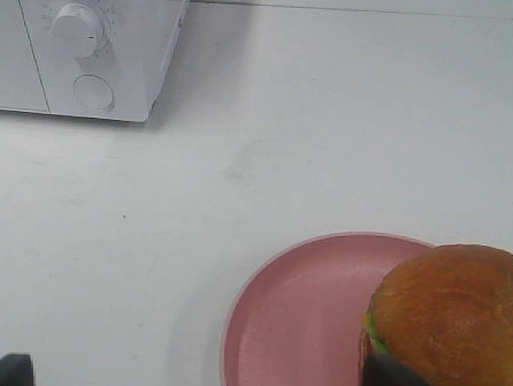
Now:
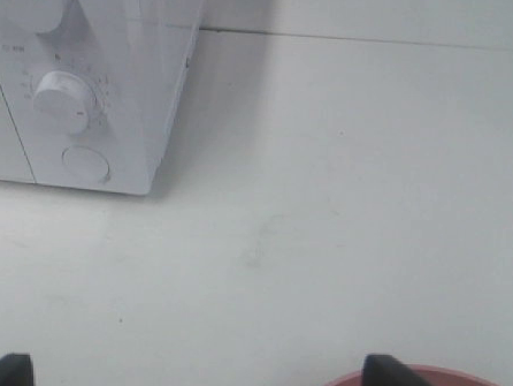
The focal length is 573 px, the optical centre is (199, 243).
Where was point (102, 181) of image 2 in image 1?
[107, 109]
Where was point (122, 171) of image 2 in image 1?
[124, 99]
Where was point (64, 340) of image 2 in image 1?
[76, 230]
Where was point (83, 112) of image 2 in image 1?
[93, 36]
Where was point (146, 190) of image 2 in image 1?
[145, 117]
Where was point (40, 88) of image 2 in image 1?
[58, 16]
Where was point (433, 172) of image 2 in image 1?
[389, 107]
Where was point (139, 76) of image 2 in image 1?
[140, 9]
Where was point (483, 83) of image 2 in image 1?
[435, 41]
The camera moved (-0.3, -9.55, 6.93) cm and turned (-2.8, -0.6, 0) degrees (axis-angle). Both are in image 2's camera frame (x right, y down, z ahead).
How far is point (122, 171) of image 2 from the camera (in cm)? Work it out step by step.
In image 1: (124, 99)
Lens distortion: small
With the camera's turn undone = (124, 99) rotated by (2.8, 0.6, 0) degrees = (129, 69)
Disparity in y = 69 - 171 = -102 px
Pixels from centre = 69 - 243 = -174 px
Depth = (focal length * move down - pixels from centre * move ahead) / disparity = (573 * (-9.55) - (-174) * 6.93) / (-102) = (-5472.15 - (-1205.82)) / (-102) = -4266.33 / (-102) = 41.8 cm
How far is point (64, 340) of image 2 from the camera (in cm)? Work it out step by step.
In image 1: (76, 230)
Lens distortion: small
With the camera's turn undone = (76, 230) rotated by (2.8, 0.6, 0) degrees = (82, 202)
Disparity in y = 202 - 340 = -138 px
Pixels from centre = 202 - 243 = -41 px
Depth = (focal length * move down - pixels from centre * move ahead) / disparity = (573 * (-9.55) - (-41) * 6.93) / (-138) = (-5472.15 - (-284.13)) / (-138) = -5188.02 / (-138) = 37.6 cm
